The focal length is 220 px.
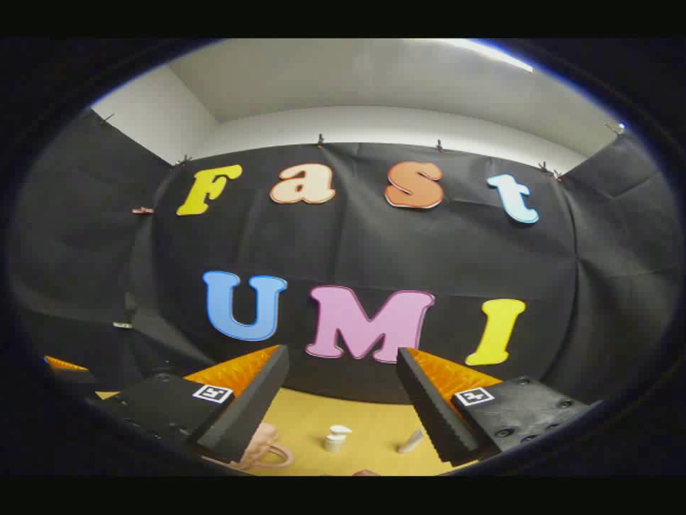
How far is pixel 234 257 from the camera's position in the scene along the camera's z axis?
2.367ft

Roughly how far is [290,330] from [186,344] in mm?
560

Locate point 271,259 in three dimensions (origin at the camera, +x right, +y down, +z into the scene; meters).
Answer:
(-0.235, 0.004, 0.693)

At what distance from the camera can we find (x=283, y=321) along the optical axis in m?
0.659

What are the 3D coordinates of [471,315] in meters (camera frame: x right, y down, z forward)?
(0.414, 0.202, 0.577)

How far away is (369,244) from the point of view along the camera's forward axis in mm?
653

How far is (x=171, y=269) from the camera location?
25.90 inches

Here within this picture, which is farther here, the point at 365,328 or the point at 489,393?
the point at 365,328

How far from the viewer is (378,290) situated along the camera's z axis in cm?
63.2

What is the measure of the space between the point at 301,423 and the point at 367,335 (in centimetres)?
47.5

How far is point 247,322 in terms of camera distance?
674 mm

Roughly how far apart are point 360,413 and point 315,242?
2.504 feet

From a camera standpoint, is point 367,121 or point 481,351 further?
point 367,121

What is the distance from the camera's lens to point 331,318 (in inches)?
25.25

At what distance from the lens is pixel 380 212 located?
0.663 m

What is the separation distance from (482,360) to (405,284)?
44.3 centimetres

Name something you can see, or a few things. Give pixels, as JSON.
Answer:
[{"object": "pale tube", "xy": [412, 441]}, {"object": "white pump bottle", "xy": [336, 438]}]

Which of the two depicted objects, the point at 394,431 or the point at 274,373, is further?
the point at 394,431
